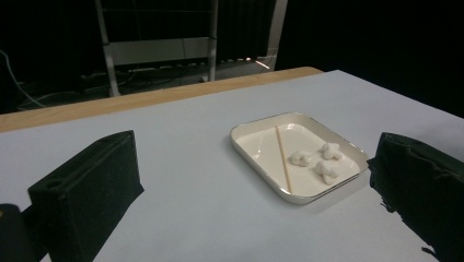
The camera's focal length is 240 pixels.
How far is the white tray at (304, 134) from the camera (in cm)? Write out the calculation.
Actual size: about 14.0 cm
Edges: (266, 118), (335, 187)
Size in the image = sqrt((335 - 266)^2 + (187 - 118)^2) = 98 px
Distance = focal length * actual size / size in the image = 240 * 14.0 / 98 = 34.3 cm
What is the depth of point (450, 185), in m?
0.059
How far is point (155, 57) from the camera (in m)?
1.739
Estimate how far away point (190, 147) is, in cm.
32.2
